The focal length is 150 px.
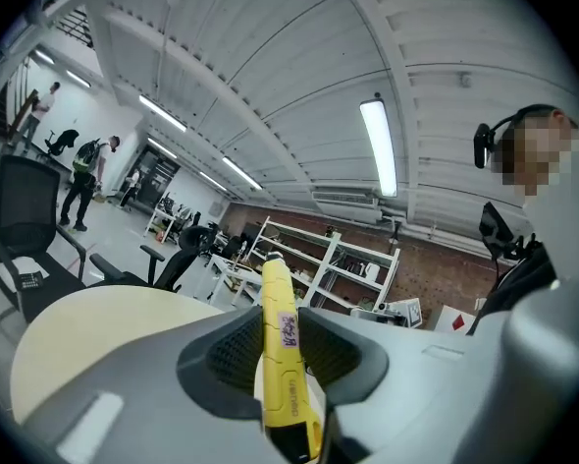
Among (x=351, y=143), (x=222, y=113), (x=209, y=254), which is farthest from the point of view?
(x=209, y=254)

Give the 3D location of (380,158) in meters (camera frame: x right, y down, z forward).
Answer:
(0.922, -0.733, 1.288)

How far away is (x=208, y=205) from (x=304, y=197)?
148.71 inches

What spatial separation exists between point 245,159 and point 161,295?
3.565 meters

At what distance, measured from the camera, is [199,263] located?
3616 millimetres

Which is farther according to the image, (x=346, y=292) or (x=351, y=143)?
(x=346, y=292)

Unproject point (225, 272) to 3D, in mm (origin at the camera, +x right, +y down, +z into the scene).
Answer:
(-800, 513, 1706)

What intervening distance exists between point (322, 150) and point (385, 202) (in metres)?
1.397

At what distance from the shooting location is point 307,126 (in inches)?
68.95

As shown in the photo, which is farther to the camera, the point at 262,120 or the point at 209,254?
the point at 209,254

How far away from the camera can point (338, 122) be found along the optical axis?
148.8cm

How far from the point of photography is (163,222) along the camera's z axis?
3.585 meters

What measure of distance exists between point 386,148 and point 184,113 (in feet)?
12.378

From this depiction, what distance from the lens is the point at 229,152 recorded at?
3350 mm

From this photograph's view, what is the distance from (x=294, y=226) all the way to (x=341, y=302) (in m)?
2.436

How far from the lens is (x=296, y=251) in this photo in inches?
113.80

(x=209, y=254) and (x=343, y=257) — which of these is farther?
(x=209, y=254)

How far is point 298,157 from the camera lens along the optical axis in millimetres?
2483

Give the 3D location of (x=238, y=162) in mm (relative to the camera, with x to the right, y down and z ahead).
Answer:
(-1364, -1910, 3687)

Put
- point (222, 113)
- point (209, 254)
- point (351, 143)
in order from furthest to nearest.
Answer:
point (209, 254)
point (222, 113)
point (351, 143)

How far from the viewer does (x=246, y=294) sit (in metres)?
3.373

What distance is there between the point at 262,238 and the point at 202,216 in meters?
3.114

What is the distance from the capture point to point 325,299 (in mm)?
2739
